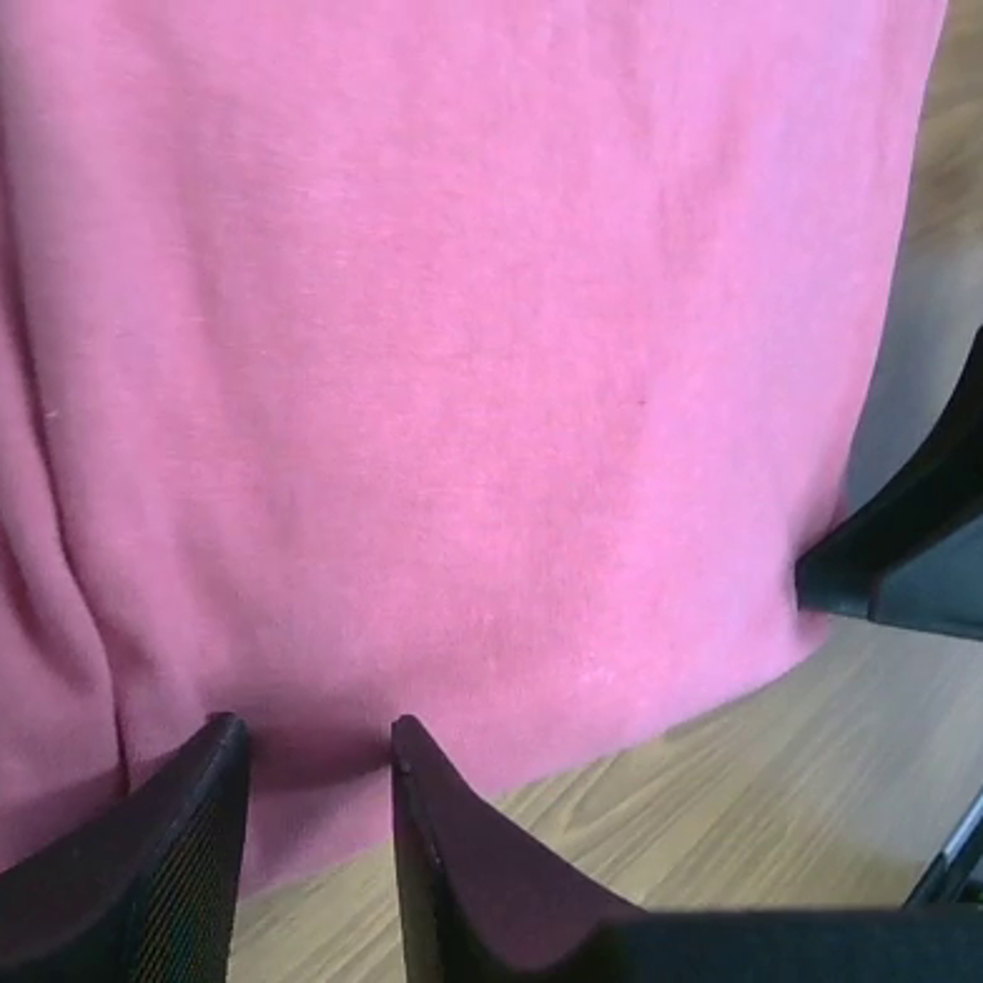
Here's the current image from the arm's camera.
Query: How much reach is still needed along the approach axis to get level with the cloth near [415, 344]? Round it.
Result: 2 inches
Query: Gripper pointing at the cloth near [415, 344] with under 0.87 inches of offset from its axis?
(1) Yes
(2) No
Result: 2
